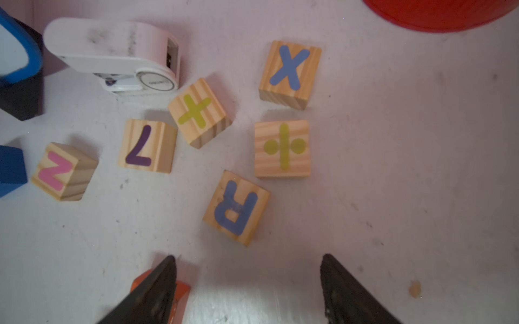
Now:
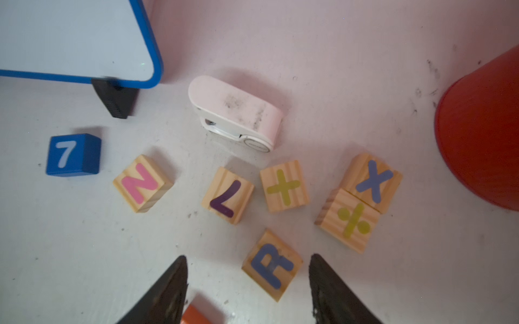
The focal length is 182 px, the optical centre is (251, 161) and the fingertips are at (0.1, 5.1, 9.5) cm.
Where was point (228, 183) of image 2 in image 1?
[138, 132]
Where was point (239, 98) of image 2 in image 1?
[103, 28]
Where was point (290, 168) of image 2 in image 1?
[197, 89]
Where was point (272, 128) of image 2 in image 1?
[154, 50]
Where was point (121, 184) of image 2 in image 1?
[38, 179]
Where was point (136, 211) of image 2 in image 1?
[60, 199]
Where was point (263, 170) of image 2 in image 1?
[170, 103]
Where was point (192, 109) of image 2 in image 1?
[95, 80]
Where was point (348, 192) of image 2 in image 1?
[264, 89]
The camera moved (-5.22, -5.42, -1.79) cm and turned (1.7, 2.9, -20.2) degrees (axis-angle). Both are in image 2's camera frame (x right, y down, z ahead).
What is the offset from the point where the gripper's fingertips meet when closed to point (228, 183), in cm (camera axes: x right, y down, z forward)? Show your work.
Same point in image 1: (138, 132)
Lens distortion: small
Without the rotation = (138, 132) rotated by (-1.7, -2.9, 20.2) degrees = (143, 97)
Parallax in y = 97 − 183 = -86 px
Pixels from centre = 97 − 161 = -64 px
Depth = (focal length × move down − pixels from centre × move ahead) / parallax = (182 × (-5.42) − (-64) × (-1.79)) / (-86) = (-986.44 − 114.56) / (-86) = -1101 / (-86) = 12.8 cm
Right of the camera = (x − centre x) × depth / focal length = (228 − 251) × 12.8 / 182 = -1.6 cm
Down from the camera = (y − centre y) × depth / focal length = (183 − 161) × 12.8 / 182 = 1.5 cm
Offset = (right, down, depth) − fingertips = (-1.6, 1.5, 12.8) − (0.1, 5.1, 9.5) = (-1.7, -3.6, 3.3) cm
Between the fingers? no
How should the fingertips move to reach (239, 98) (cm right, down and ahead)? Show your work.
Same point in image 1: (103, 28)
Lens distortion: small
Without the rotation = (103, 28) rotated by (-1.7, -2.9, 20.2) degrees = (147, -13)
Parallax in y = -13 − 98 = -111 px
Pixels from centre = -13 − 161 = -174 px
Depth = (focal length × move down − pixels from centre × move ahead) / parallax = (182 × (-5.42) − (-174) × (-1.79)) / (-111) = (-986.44 − 311.46) / (-111) = -1297.9 / (-111) = 11.7 cm
Right of the camera ≈ -0.7 cm
Down from the camera ≈ -3.8 cm
Offset = (right, down, depth) − fingertips = (-0.7, -3.8, 11.7) − (0.1, 5.1, 9.5) = (-0.8, -8.9, 2.2) cm
Between the fingers? no
